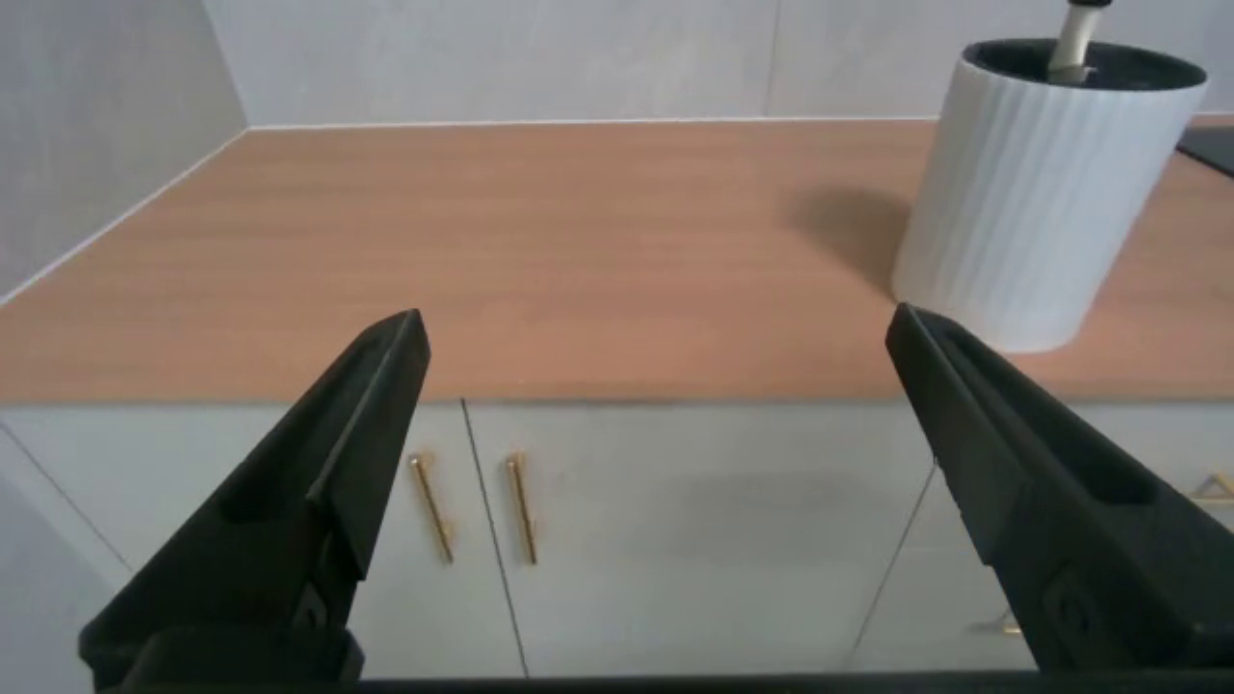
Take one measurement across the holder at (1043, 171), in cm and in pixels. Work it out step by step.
Physical span ~ 15.1 cm
Edges: (941, 116), (1134, 220)
Apparent span = sqrt((1134 - 941)**2 + (220 - 116)**2) = 219 px
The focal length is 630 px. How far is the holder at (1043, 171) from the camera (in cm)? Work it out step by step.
Depth = focal length * physical span / apparent span = 630 * 15.1 / 219 = 43.4 cm
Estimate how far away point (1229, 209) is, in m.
0.708
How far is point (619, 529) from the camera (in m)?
0.613
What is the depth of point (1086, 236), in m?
0.437
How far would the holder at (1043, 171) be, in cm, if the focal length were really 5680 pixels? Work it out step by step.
Depth = focal length * physical span / apparent span = 5680 * 15.1 / 219 = 391.6 cm
